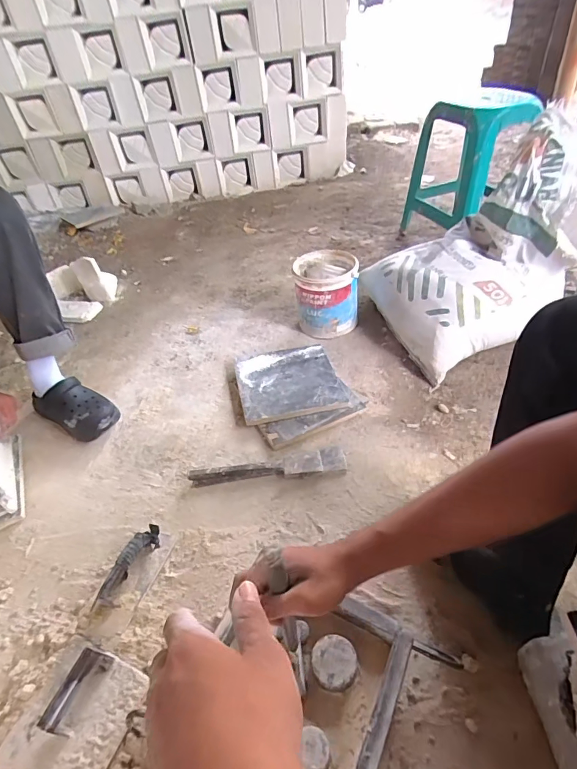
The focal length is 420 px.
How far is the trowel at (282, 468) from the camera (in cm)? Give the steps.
Endpoints: (187, 476), (345, 458)
Actual size ≈ 34.2 cm
Apparent size = √((345 - 187)² + (476 - 458)²) = 159 px
Distance = focal length · actual size / apparent size = 420 · 34.2 / 159 = 90.3 cm
